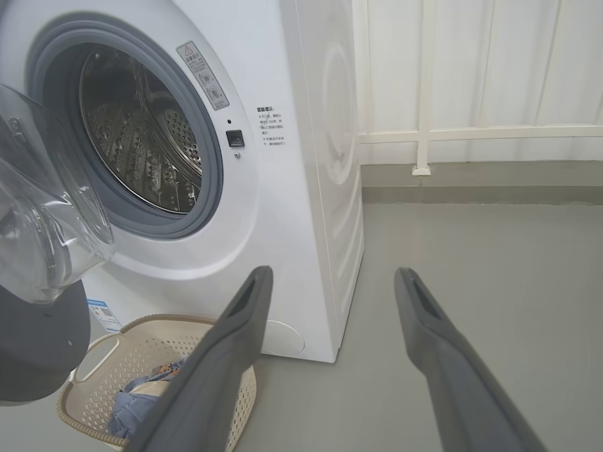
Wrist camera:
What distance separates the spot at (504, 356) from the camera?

~533 mm

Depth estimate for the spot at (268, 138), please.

~371 mm

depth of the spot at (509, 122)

~970 mm

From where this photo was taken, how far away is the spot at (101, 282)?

~645 mm

